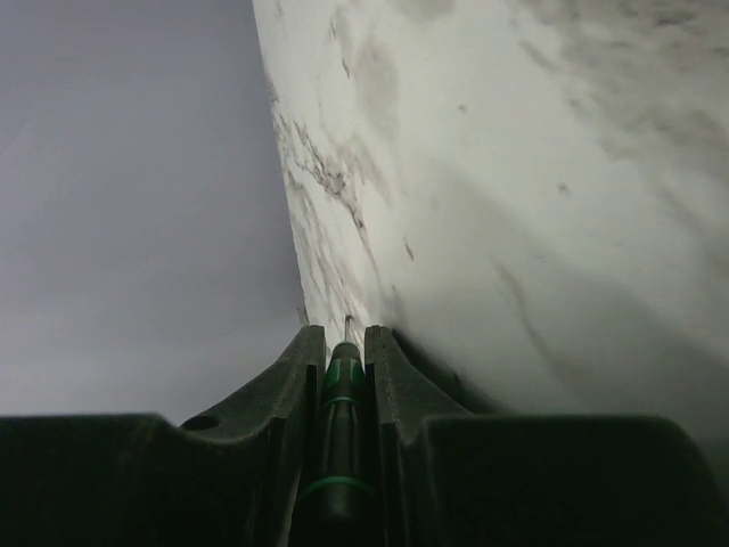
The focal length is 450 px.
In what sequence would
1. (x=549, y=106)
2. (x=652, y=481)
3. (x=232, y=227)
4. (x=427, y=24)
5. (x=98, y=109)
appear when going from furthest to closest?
(x=232, y=227)
(x=98, y=109)
(x=427, y=24)
(x=549, y=106)
(x=652, y=481)

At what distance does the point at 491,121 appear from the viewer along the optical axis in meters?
0.063

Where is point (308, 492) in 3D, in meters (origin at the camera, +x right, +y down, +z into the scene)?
(-0.010, 0.037, 0.076)

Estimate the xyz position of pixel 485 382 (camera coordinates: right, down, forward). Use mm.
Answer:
(23, 21, 86)

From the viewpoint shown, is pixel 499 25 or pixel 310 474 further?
pixel 310 474

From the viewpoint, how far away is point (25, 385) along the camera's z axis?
42.9 centimetres

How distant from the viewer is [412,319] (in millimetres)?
119

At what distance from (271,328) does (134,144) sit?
0.751 feet

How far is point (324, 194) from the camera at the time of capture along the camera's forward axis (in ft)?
0.634

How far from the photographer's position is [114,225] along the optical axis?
0.366 m

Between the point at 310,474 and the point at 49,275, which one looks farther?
the point at 49,275

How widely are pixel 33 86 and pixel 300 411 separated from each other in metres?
0.337

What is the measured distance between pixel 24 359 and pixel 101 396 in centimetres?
8.3

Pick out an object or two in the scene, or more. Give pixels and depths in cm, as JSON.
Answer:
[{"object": "thin green-and-black screwdriver", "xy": [341, 393], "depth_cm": 10.6}]

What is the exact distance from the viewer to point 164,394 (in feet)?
1.620

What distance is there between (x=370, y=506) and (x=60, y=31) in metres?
0.346

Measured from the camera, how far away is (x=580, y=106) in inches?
1.85

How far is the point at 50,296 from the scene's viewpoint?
38.4 centimetres
